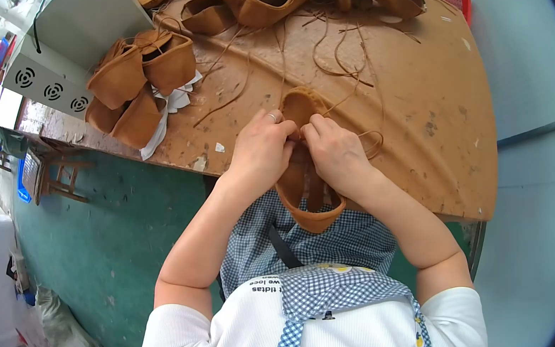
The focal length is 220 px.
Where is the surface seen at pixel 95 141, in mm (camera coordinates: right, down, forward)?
(-427, -76, 380)

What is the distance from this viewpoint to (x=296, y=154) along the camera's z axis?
0.358 meters

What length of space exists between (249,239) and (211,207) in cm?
22.5

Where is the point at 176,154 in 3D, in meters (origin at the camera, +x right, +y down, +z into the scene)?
(-0.187, -0.036, 0.373)

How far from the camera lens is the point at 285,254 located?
389 mm

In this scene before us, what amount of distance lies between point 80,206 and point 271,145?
5.380 ft

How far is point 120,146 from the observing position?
0.378 m

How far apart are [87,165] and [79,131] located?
1060 millimetres

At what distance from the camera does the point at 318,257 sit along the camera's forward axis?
38.5cm

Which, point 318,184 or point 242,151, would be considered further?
point 318,184

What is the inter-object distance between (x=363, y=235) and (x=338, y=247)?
70 millimetres

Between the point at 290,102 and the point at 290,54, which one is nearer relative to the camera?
the point at 290,102

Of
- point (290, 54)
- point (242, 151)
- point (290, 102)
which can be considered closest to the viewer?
point (242, 151)

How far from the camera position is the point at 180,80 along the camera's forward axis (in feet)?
1.040

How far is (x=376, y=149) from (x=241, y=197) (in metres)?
0.242

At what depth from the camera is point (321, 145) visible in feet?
0.932

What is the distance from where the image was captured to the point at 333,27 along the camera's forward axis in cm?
37.6

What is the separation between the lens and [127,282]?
1039mm

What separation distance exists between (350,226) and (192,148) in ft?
1.161

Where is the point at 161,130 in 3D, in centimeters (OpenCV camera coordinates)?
(-21.1, -7.9, 35.6)

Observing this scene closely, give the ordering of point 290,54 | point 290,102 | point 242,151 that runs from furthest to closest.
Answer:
point 290,54 > point 290,102 > point 242,151

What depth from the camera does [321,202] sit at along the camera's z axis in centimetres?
35.7

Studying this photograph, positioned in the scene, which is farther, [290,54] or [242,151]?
[290,54]
